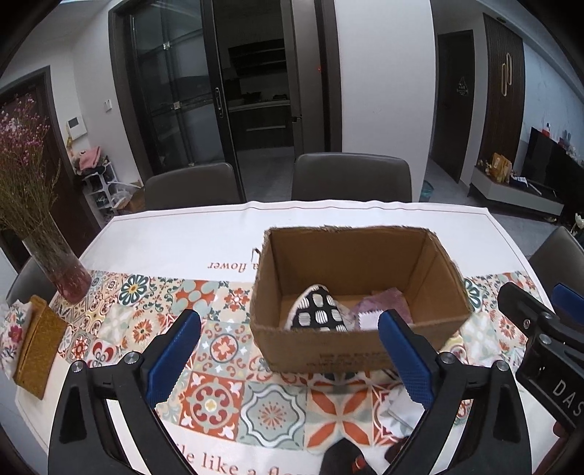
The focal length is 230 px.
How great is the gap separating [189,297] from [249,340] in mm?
165

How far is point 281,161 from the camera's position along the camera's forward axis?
285.5 cm

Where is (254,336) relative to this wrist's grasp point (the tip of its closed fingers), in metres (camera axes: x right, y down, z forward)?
(-0.034, 0.052, 0.077)

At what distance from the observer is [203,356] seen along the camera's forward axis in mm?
323

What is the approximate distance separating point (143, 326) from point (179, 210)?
1.454 feet

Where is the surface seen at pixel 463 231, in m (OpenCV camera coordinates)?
(0.491, -0.047, 0.492)

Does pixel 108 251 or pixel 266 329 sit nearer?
pixel 266 329

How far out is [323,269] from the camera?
34.1cm

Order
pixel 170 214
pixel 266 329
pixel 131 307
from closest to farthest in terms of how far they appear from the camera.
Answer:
pixel 266 329
pixel 131 307
pixel 170 214

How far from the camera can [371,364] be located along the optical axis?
251 millimetres

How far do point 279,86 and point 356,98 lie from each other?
2494 millimetres

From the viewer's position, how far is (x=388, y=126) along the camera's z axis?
1131 millimetres

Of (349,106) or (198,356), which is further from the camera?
(349,106)

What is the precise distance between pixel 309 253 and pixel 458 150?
10.215 ft

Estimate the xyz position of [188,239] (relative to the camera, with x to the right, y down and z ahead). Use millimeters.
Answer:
(-274, -25, 565)

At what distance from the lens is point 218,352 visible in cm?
32.8

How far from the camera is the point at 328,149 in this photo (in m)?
1.339

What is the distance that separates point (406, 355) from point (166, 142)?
6.333 feet

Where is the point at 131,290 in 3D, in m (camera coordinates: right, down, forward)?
(-0.383, 0.101, 0.439)

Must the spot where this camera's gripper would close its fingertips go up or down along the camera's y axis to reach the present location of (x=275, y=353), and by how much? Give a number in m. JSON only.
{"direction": "down", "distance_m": 0.083}

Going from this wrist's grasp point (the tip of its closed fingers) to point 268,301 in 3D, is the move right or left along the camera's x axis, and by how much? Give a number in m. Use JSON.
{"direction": "left", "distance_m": 0.026}

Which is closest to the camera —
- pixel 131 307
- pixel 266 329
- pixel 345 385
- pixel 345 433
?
pixel 266 329

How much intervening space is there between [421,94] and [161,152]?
6.348 ft

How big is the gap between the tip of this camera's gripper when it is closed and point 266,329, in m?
0.076

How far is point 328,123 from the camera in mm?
1226

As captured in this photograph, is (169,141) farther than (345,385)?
Yes

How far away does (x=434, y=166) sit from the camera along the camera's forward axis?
269.6cm
